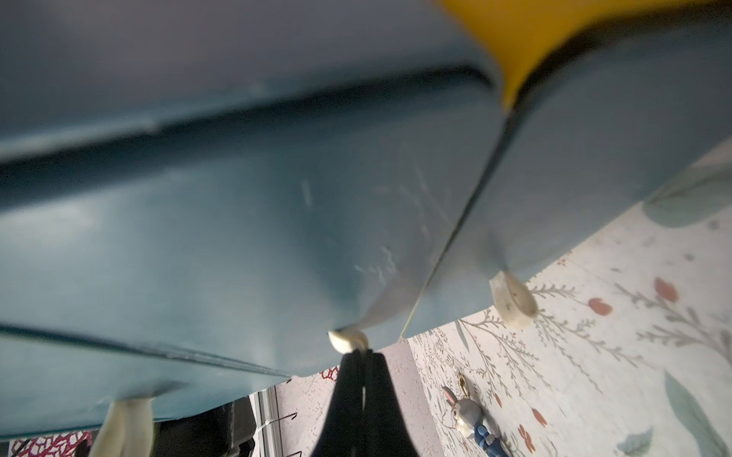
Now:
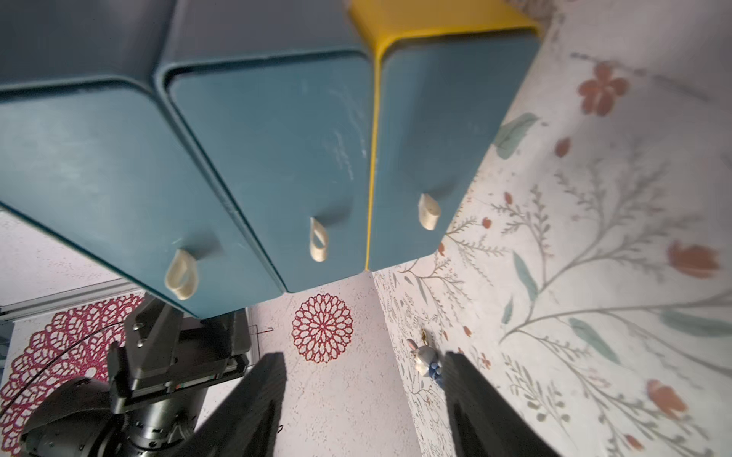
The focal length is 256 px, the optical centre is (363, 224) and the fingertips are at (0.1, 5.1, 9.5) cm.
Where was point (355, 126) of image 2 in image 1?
[423, 231]
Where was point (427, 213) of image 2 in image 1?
[512, 305]
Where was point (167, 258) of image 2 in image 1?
[98, 414]
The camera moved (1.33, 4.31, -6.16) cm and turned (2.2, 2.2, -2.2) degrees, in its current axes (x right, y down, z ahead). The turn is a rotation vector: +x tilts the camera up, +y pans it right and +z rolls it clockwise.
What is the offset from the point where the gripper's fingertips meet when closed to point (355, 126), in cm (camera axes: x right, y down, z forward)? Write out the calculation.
In image 1: (423, 231)
Lens distortion: small
With the camera's turn undone = (423, 231) rotated by (-2.2, -2.2, 2.2) degrees = (412, 243)
Disparity in y = 243 - 126 = 117 px
Pixels from centre = 243 - 224 = 19 px
Depth = (focal length · move down - pixels from centre · move ahead) / disparity = (256 · 4.31 - 19 · (-6.16)) / 117 = (1103.36 - (-117.04)) / 117 = 1220.4 / 117 = 10.4 cm
Right of the camera ≈ -0.3 cm
Down from the camera ≈ -3.7 cm
Offset = (right, down, depth) - fingertips = (-0.3, -3.7, 10.4) - (0.1, 5.1, 9.5) = (-0.4, -8.8, 0.9) cm
Is that point where the fingertips would close? no
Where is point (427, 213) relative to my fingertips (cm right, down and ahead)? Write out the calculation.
In image 1: (512, 305)
Lens distortion: small
With the camera's turn undone = (512, 305) rotated by (-2.2, -2.2, 2.2) degrees = (498, 320)
Disparity in y = 320 - 213 = 107 px
Pixels from centre = 320 - 224 = 96 px
Depth = (focal length · move down - pixels from centre · move ahead) / disparity = (256 · 4.31 - 96 · (-6.16)) / 107 = (1103.36 - (-591.36)) / 107 = 1694.72 / 107 = 15.8 cm
Right of the camera = (x - centre x) · depth / focal length = (427 - 363) · 15.8 / 256 = 4.0 cm
Down from the camera = (y - centre y) · depth / focal length = (213 - 224) · 15.8 / 256 = -0.7 cm
Offset = (right, down, depth) - fingertips = (4.0, -0.7, 15.8) - (0.1, 5.1, 9.5) = (3.9, -5.8, 6.3) cm
Is that point where the fingertips would close? no
